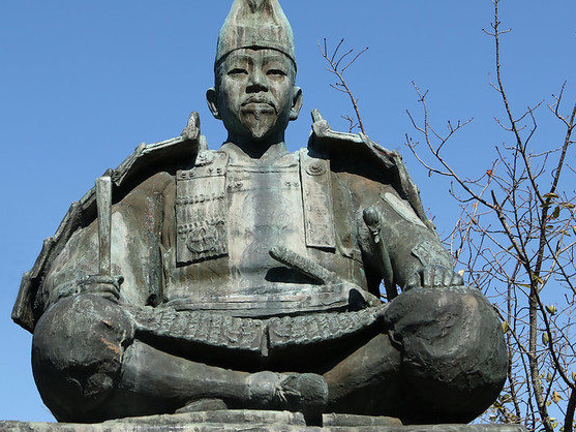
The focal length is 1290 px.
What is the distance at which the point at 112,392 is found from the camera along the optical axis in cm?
618

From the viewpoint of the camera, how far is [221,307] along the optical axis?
6757 millimetres

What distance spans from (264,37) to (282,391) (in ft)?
7.77

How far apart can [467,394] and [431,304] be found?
0.47 metres

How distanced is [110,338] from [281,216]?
1.46 meters

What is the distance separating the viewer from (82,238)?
710 cm

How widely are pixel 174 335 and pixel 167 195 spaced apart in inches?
52.8

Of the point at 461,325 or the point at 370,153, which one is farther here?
the point at 370,153

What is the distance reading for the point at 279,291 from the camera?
684 centimetres

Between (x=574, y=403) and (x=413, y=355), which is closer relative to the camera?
(x=413, y=355)

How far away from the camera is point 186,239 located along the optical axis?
7152 mm

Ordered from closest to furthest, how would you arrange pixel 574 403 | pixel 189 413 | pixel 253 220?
pixel 189 413
pixel 253 220
pixel 574 403

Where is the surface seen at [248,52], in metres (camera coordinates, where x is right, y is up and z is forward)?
(-0.23, 0.96, 7.50)

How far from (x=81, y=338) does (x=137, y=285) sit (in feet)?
3.57

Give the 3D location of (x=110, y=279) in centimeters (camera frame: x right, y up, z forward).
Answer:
(-89, -32, 646)

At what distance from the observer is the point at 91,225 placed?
23.5 feet

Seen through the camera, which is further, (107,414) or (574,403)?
(574,403)

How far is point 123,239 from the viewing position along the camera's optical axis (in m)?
7.18

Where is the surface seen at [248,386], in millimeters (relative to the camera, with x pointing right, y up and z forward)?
(-188, -812, 6165)

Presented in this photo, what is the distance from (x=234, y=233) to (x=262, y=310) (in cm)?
59

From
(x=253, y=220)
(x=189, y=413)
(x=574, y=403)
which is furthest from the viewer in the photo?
(x=574, y=403)

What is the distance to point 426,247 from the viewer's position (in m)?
6.87

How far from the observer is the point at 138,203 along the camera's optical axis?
289 inches
